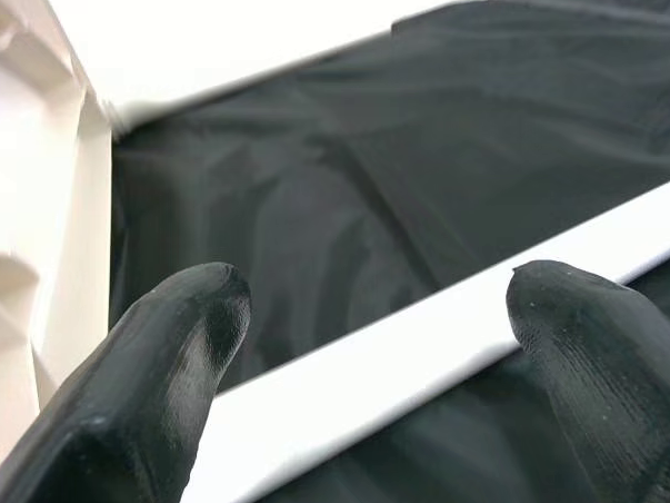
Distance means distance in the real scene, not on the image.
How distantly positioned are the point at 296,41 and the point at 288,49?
14 millimetres

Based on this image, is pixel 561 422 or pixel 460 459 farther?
pixel 460 459

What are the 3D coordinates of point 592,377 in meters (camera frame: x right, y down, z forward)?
(0.042, 0.020, 0.072)

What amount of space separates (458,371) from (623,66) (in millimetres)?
306

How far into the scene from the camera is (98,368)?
61mm

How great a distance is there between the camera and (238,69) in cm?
55.0

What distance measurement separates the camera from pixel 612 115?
0.294 m

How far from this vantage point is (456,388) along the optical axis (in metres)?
0.170

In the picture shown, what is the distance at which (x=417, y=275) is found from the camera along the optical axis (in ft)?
0.742

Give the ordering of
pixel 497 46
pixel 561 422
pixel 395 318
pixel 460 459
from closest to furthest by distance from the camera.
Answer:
1. pixel 561 422
2. pixel 460 459
3. pixel 395 318
4. pixel 497 46

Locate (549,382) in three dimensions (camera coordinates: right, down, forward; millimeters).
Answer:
(42, 25, 87)

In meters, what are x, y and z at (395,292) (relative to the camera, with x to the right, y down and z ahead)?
(0.030, 0.020, 0.221)

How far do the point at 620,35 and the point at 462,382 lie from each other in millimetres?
379

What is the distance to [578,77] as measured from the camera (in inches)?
13.62

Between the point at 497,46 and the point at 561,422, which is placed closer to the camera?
the point at 561,422

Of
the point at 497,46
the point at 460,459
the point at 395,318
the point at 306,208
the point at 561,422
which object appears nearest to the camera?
the point at 561,422

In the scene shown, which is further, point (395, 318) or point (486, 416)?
point (395, 318)

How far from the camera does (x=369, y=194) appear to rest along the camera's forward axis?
0.295 metres

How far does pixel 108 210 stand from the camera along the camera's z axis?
33.4 cm

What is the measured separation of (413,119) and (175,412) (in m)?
0.337

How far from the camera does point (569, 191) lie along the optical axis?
0.798ft

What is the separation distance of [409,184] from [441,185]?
0.021 m

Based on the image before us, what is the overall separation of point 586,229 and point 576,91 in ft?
0.559
